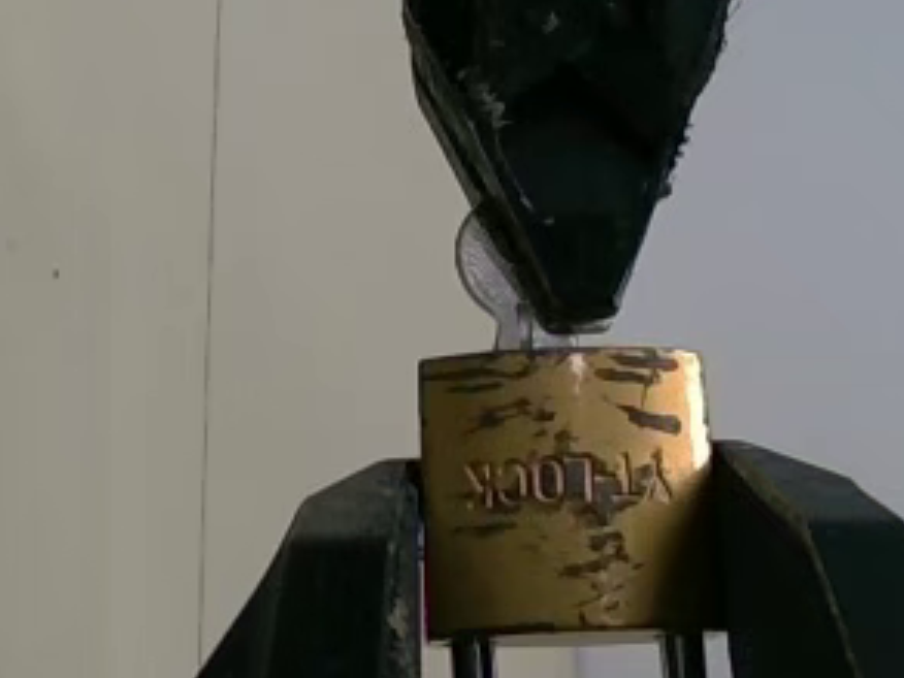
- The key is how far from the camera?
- Approx. 10.7 centimetres.
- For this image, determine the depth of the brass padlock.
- Approx. 9.5 centimetres.
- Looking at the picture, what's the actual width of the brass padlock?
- Approx. 2.3 centimetres.
